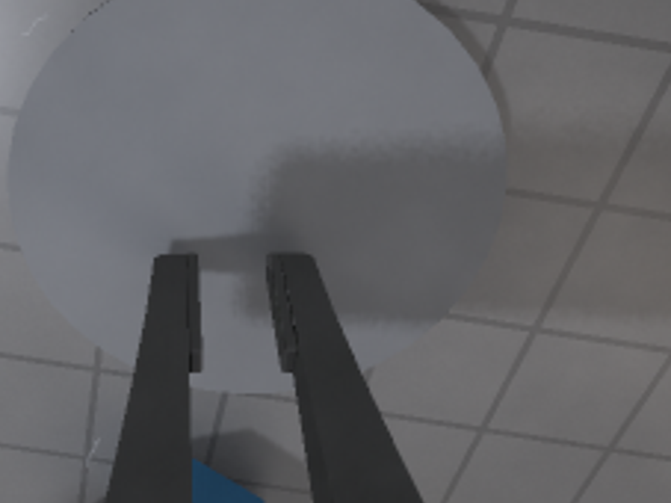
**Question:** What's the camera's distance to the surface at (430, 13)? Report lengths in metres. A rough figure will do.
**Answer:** 0.10 m.

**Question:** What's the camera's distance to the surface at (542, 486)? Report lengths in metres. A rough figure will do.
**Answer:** 0.17 m.

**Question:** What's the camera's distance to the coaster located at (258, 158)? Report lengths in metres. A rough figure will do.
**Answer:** 0.11 m.

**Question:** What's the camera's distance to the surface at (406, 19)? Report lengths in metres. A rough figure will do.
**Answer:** 0.10 m.

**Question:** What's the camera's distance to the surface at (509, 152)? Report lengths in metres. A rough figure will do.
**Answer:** 0.12 m.

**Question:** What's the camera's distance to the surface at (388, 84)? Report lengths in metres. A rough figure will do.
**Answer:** 0.10 m.

